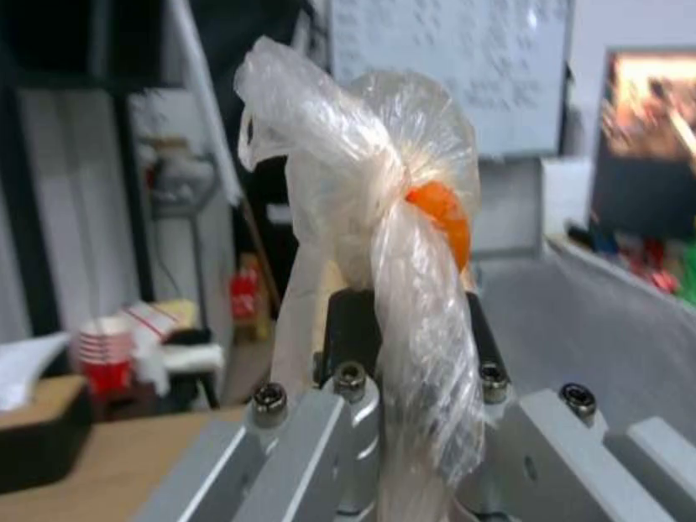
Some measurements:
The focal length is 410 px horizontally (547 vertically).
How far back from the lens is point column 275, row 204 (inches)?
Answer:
Roughly 105.3 inches from the viewpoint.
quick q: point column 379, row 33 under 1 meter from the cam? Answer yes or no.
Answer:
No.
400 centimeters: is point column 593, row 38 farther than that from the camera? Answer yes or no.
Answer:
No.
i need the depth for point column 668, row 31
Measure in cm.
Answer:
234.3 centimeters, roughly.
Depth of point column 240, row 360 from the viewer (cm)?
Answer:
216.3 centimeters or so.
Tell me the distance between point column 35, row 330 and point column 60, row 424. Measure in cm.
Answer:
roughly 26.1 centimeters
